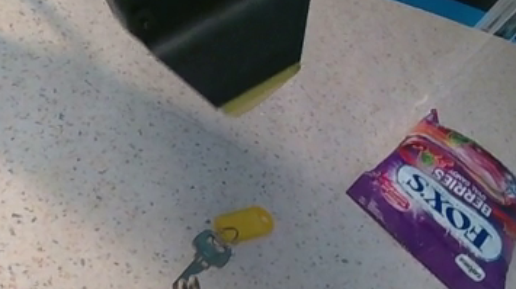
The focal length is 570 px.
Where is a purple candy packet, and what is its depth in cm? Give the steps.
Position in the image: (445, 198)
Edges: (395, 151), (511, 259)
Size in the image = sqrt((511 - 395)^2 + (259 - 151)^2) = 158 px
Physical size ≈ 11.9 cm
Depth = focal length * physical size / size in the image = 570 * 11.9 / 158 = 42.9 cm
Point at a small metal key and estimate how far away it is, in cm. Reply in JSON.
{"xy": [212, 253], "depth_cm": 36.4}
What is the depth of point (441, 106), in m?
0.587
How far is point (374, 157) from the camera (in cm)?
48.9
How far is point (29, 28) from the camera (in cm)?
43.1
